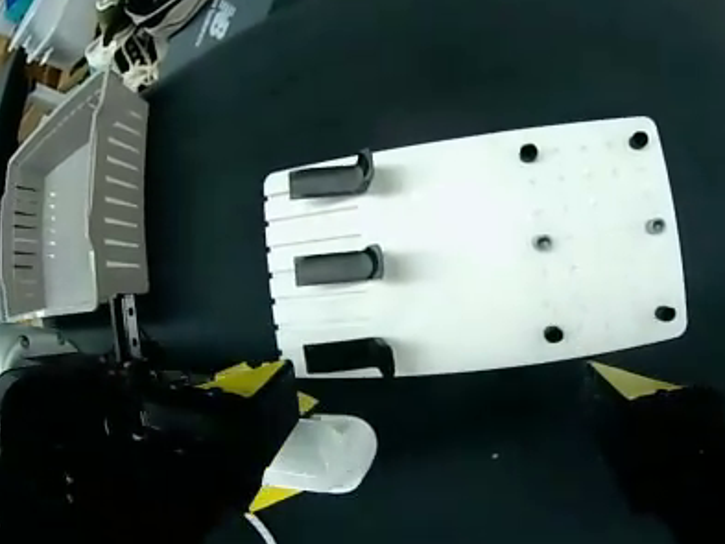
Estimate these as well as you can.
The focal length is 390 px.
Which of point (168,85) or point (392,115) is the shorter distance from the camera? point (392,115)
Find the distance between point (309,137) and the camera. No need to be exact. 30cm
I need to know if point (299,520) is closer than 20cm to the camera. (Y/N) N
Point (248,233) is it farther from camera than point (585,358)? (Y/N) Y
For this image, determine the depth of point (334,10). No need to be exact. 29cm
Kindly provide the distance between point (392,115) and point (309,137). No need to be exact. 7cm
